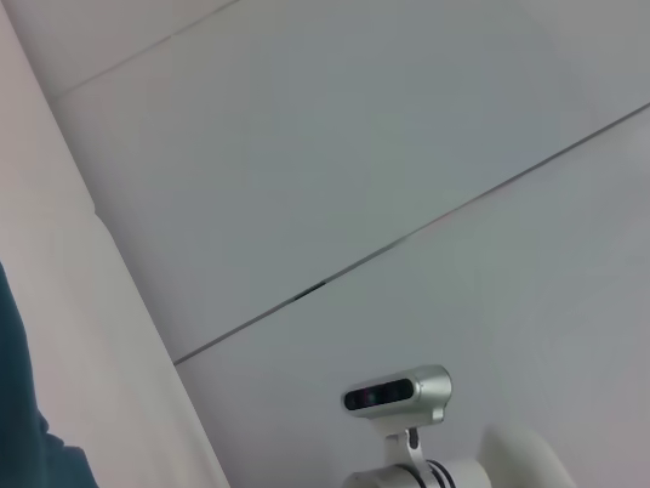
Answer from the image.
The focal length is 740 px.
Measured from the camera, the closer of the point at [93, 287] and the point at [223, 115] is the point at [93, 287].
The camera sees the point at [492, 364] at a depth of 86.6 centimeters.
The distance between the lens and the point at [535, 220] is 89.1 centimeters.
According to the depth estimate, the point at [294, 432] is 87.0 centimeters from the camera.
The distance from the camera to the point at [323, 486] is 85.7 centimeters.
